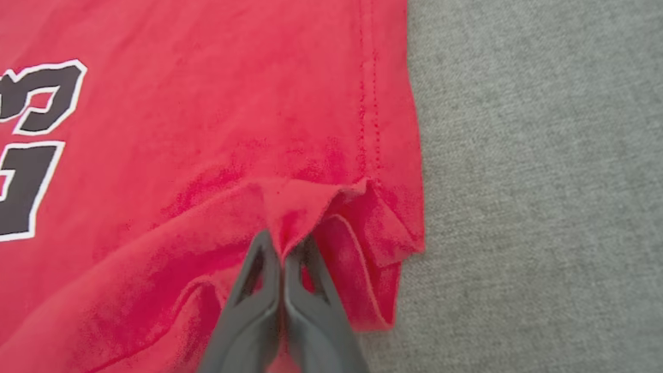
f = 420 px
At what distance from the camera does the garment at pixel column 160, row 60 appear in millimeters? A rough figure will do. 176
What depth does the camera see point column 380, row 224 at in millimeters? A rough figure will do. 121
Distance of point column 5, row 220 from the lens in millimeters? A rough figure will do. 157
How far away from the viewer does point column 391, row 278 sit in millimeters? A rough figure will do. 118
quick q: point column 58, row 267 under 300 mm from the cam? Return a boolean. True
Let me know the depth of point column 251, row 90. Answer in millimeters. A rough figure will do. 157
